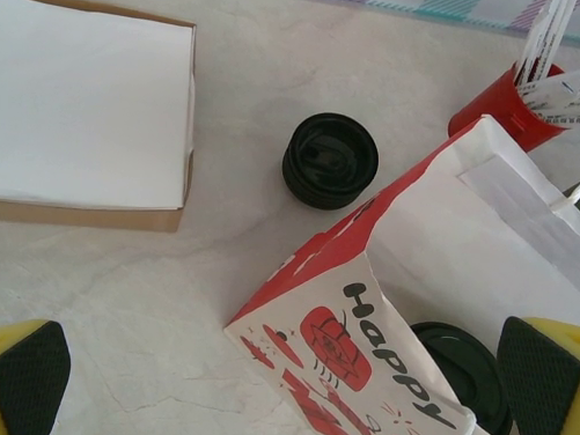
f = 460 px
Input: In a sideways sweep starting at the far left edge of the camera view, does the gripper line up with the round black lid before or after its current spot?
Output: after
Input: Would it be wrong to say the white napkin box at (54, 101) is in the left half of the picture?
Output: no
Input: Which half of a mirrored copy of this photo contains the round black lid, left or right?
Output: left
